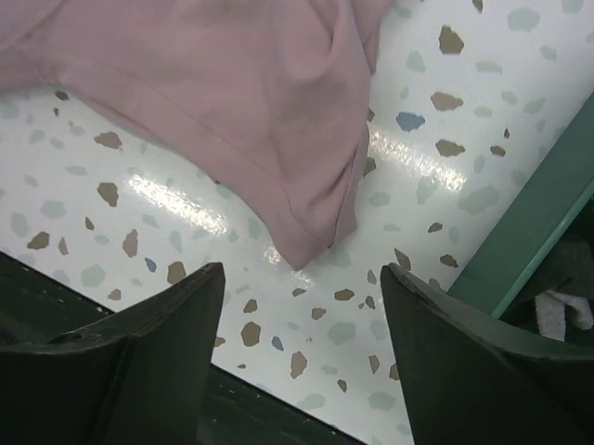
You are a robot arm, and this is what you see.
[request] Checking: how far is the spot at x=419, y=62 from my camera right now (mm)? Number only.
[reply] 238
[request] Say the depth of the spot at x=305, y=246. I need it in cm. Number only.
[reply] 23
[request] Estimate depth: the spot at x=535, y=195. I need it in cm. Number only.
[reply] 21
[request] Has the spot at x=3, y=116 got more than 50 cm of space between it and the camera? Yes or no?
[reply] No.
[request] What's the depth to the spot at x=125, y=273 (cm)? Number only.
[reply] 27
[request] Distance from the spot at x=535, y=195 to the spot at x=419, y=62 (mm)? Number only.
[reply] 111
